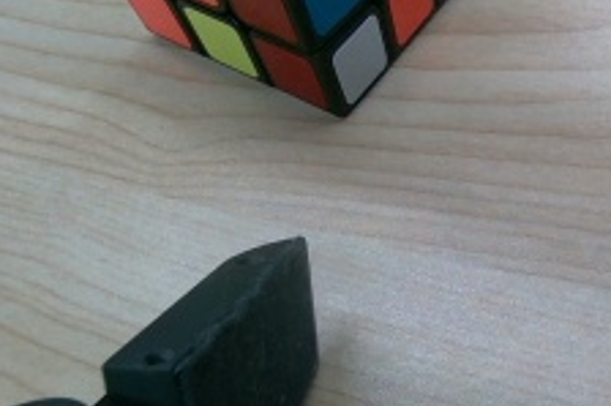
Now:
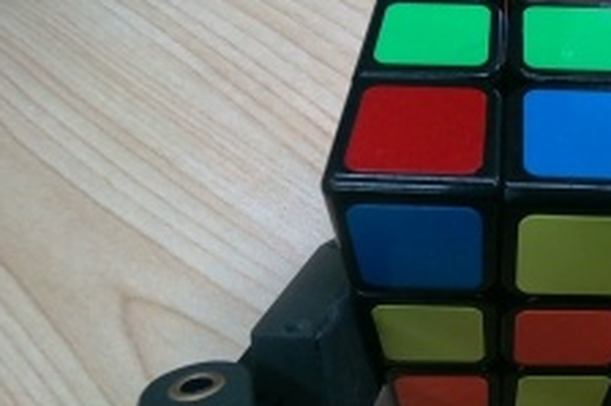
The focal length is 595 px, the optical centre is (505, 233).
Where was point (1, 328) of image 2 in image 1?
out of view
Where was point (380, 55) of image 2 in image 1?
out of view
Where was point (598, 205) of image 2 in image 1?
moved
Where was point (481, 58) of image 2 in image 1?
out of view
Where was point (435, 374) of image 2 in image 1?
on the gripper
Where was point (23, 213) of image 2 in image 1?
out of view
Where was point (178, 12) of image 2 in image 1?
out of view
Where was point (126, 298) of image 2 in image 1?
out of view
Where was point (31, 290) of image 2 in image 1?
out of view
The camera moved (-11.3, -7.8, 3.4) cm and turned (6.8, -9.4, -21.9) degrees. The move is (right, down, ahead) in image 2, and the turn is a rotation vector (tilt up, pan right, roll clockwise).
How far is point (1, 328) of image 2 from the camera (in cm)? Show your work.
In image 1: out of view, so can't triangulate
Depth by eye ≈ 11.2 cm
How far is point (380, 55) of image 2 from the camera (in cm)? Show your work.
In image 1: out of view, so can't triangulate
Depth by eye ≈ 6.8 cm
